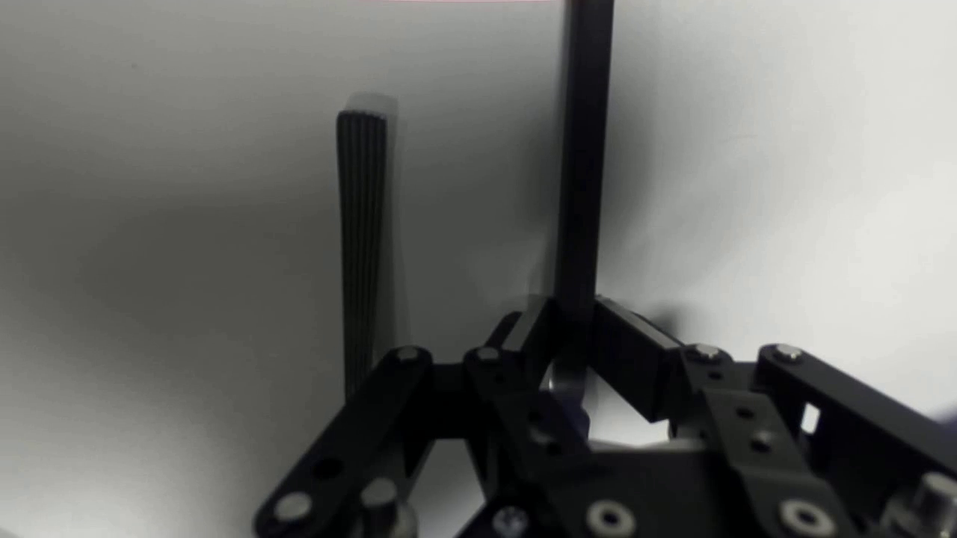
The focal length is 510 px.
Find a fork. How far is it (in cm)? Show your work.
Position in the image: (585, 150)
Opposite edges: (562, 160), (603, 162)
Size in pixels = √((603 − 562)² + (162 − 160)²) = 41 px
Actual size ≈ 1.2 cm
Depth = focal length × actual size ÷ size in pixels = 510 × 1.2 ÷ 41 = 14.9 cm
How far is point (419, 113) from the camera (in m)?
0.142
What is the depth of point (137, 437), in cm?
17.9
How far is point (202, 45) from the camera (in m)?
0.134
